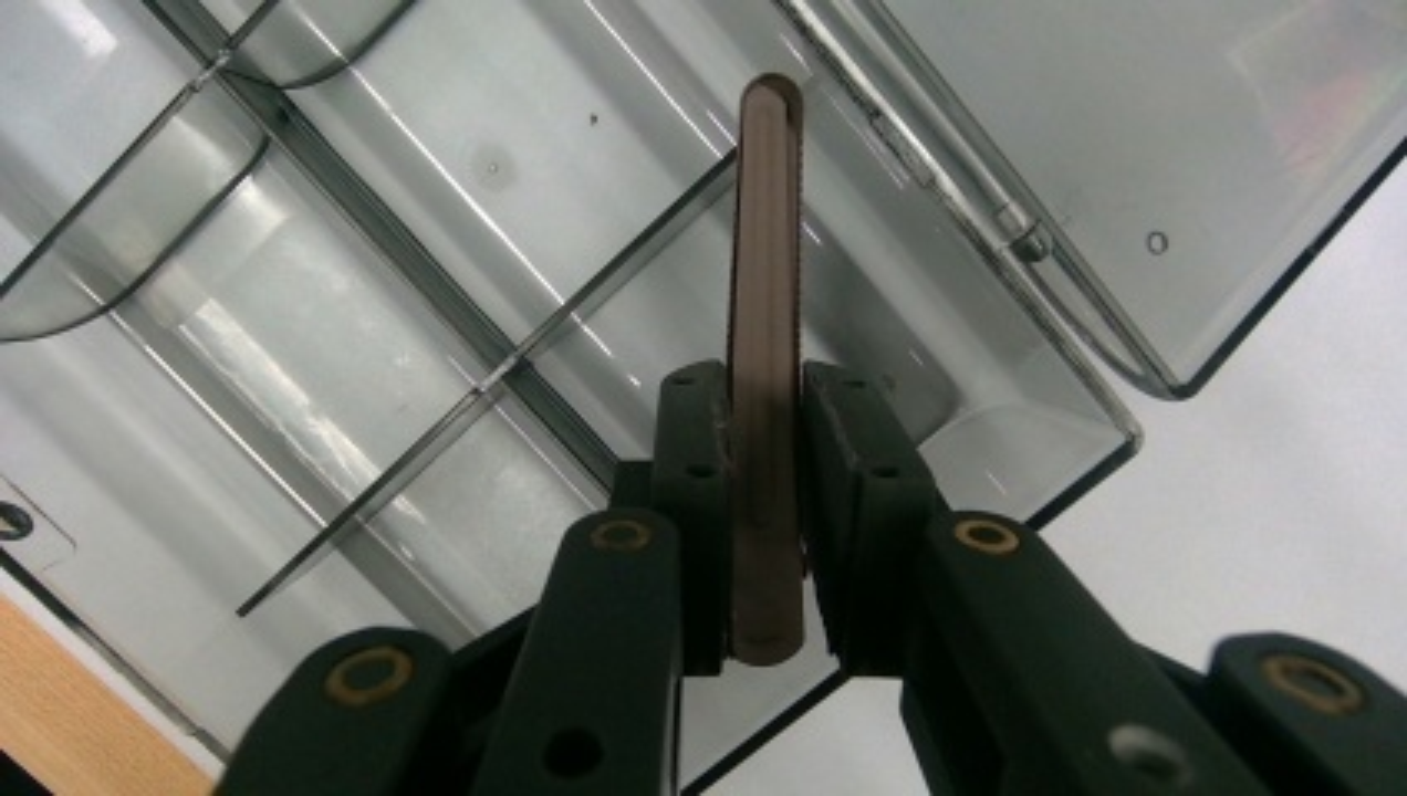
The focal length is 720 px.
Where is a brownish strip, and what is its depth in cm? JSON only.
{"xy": [764, 333], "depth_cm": 9.0}
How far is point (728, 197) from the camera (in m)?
0.127
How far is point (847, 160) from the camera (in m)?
0.126
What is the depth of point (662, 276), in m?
0.130
